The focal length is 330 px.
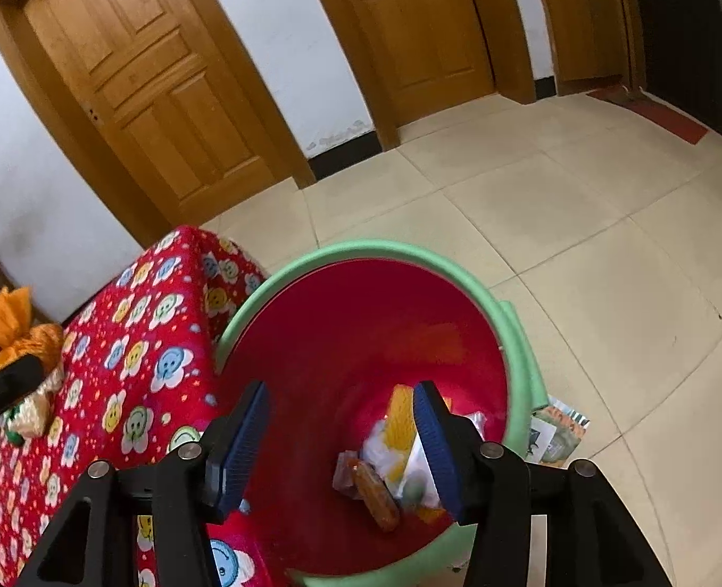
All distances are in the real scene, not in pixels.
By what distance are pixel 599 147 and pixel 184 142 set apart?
6.367 ft

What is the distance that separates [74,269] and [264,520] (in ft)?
6.718

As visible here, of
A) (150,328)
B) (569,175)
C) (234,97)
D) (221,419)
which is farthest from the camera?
(234,97)

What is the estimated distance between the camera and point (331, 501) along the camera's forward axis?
12.37 inches

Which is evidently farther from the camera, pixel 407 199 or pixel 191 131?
pixel 191 131

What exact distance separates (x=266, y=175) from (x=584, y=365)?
5.310 ft

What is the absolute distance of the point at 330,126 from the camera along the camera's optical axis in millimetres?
1355

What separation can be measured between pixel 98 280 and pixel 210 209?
82.5cm

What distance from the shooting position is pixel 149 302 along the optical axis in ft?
0.897

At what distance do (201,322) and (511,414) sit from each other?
229mm

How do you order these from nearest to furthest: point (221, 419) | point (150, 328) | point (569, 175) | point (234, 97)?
1. point (221, 419)
2. point (150, 328)
3. point (569, 175)
4. point (234, 97)

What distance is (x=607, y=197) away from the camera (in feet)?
2.842

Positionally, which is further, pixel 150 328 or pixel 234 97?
pixel 234 97

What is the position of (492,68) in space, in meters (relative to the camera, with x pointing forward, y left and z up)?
(1.493, -0.789, 1.320)

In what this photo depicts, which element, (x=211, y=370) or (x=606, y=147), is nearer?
(x=211, y=370)

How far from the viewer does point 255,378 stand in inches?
11.03

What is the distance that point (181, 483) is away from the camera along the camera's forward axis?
0.189 feet

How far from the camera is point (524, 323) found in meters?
0.723

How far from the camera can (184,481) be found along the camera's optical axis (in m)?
0.058

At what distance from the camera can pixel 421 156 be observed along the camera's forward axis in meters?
1.363

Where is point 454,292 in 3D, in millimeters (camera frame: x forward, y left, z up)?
(219, -63, 1)

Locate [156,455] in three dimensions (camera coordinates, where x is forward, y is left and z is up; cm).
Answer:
(15.5, 12.4, -9.9)

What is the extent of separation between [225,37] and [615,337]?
163.1 centimetres
